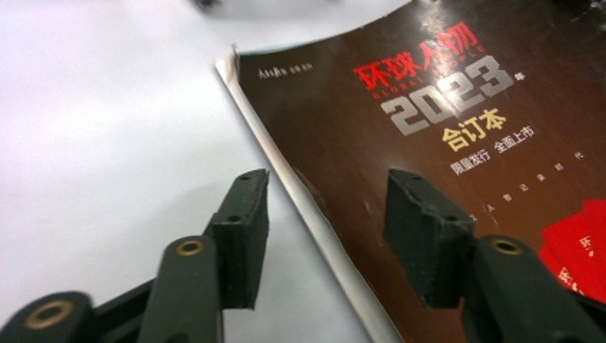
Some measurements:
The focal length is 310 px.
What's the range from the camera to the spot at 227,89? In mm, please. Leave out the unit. 165
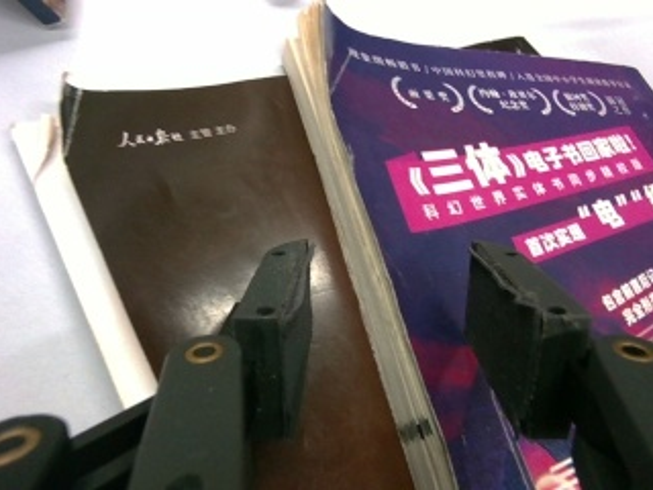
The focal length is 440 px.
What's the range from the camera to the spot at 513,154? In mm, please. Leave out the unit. 156
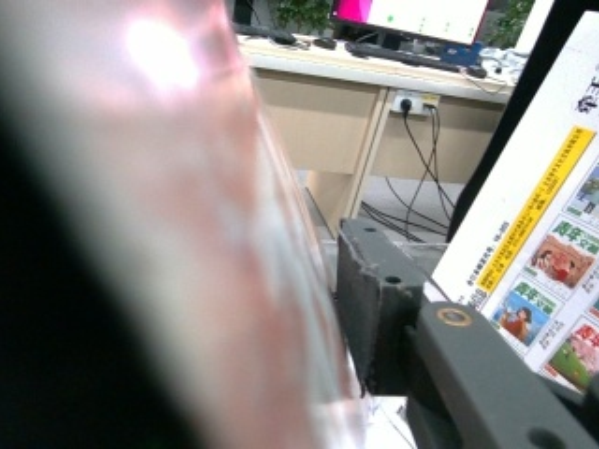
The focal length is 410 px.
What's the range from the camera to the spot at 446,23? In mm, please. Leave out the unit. 1646
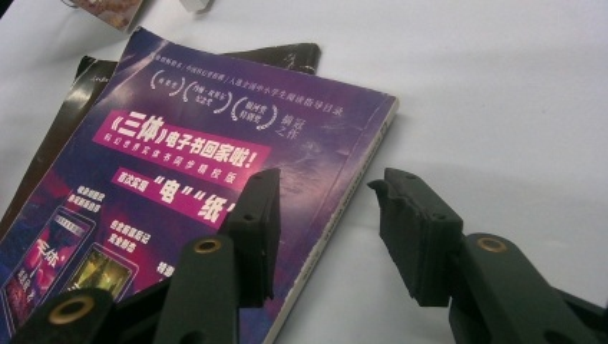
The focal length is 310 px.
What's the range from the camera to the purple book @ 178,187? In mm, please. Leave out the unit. 168
